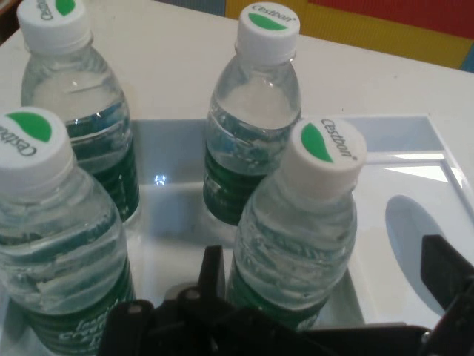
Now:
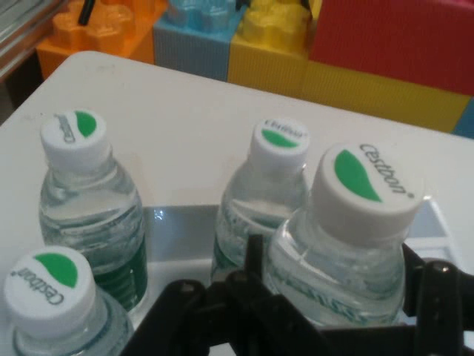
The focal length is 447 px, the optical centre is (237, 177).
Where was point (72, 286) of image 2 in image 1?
[46, 141]
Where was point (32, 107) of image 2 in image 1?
[24, 39]
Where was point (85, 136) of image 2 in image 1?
[63, 14]
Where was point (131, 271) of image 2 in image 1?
[120, 176]
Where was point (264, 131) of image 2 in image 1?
[251, 15]
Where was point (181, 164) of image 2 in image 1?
[175, 95]
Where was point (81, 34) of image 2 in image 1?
out of view
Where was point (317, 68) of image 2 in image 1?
[319, 12]
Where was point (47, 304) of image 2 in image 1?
[18, 155]
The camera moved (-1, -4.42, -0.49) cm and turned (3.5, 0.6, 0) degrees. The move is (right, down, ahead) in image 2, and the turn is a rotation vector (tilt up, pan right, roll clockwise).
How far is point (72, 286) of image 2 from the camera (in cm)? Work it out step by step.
Same point in image 1: (46, 141)
Lens distortion: small
Corrected for the turn = (46, 141) rotated by (-3.5, -0.6, 0) degrees = (41, 168)
Disparity in y = 168 - 286 = -118 px
Pixels from centre = 168 - 177 = -9 px
Depth = (focal length * move down - pixels from centre * move ahead) / disparity = (447 * (-4.42) - (-9) * (-0.49)) / (-118) = (-1975.74 - 4.41) / (-118) = -1980.15 / (-118) = 16.8 cm
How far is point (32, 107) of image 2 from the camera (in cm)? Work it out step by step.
Same point in image 1: (24, 39)
Lens distortion: small
Corrected for the turn = (24, 39) rotated by (-3.5, -0.6, 0) degrees = (22, 68)
Disparity in y = 68 - 107 = -39 px
Pixels from centre = 68 - 177 = -109 px
Depth = (focal length * move down - pixels from centre * move ahead) / disparity = (447 * (-4.42) - (-109) * (-0.49)) / (-39) = (-1975.74 - 53.41) / (-39) = -2029.15 / (-39) = 52.0 cm
